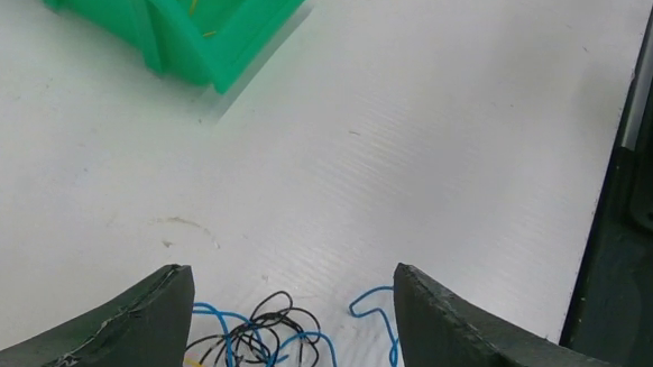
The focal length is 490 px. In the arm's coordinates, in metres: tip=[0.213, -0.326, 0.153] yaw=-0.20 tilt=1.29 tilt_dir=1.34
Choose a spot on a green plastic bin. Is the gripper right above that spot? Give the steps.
Green plastic bin: pixel (200, 38)
Where the gripper would land: (268, 344)
Error right in the image ≈ -0.046 m
Error up in the image ≈ 0.160 m
Image right, in the arm's axes = (cos(yaw), sin(yaw)) = (cos(-0.20), sin(-0.20)) = (0.980, -0.199)
Image up, in the arm's axes = (-sin(yaw), cos(yaw)) = (0.199, 0.980)
Move = error right × image right + error up × image up = -0.046 × (0.980, -0.199) + 0.160 × (0.199, 0.980) = (-0.013, 0.166) m
New position = tip + move = (0.213, -0.326) + (-0.013, 0.166) = (0.200, -0.160) m
Distance to move = √((-0.013)² + 0.166²) = 0.167 m
Lined up (within 0.02 m)? 0.167 ≥ 0.02, so no
